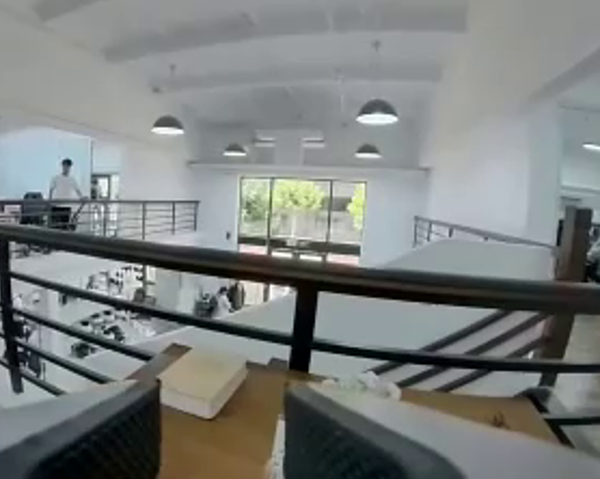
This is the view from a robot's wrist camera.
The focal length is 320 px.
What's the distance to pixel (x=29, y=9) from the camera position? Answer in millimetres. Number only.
2821
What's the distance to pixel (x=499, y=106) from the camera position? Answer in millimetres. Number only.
3287
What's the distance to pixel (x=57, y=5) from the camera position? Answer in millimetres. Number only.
2836
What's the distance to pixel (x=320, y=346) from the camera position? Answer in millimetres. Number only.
907
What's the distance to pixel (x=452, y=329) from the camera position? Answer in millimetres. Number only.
2205
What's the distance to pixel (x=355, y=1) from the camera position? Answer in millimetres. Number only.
3545
